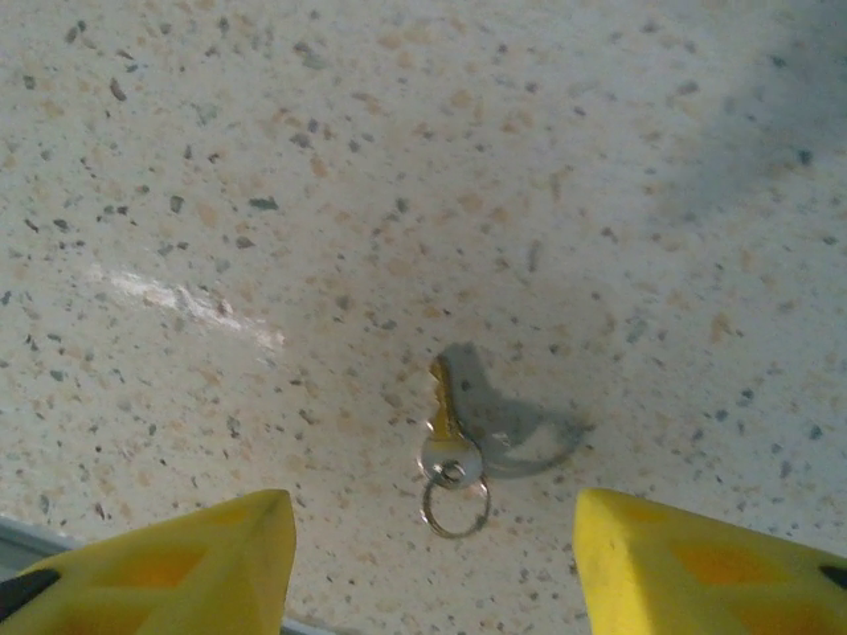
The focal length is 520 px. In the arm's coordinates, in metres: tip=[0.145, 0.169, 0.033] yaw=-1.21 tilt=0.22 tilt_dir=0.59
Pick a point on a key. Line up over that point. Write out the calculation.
Key: pixel (447, 430)
Where the gripper would land: (437, 452)
Error right in the image: about 0.002 m
Error up in the image: about 0.006 m
Image right, in the arm's axes = (cos(yaw), sin(yaw)) = (cos(-1.21), sin(-1.21)) = (0.353, -0.936)
Image up, in the arm's axes = (-sin(yaw), cos(yaw)) = (0.936, 0.353)
Move = error right * image right + error up * image up = 0.002 * (0.353, -0.936) + 0.006 * (0.936, 0.353) = (0.006, 0.000) m
New position = tip + move = (0.145, 0.169) + (0.006, 0.000) = (0.151, 0.169) m
Length of the move = sqrt(0.006^2 + 0.000^2) = 0.006 m
Lined up to begin with (within 0.02 m)? 0.006 < 0.02, so yes
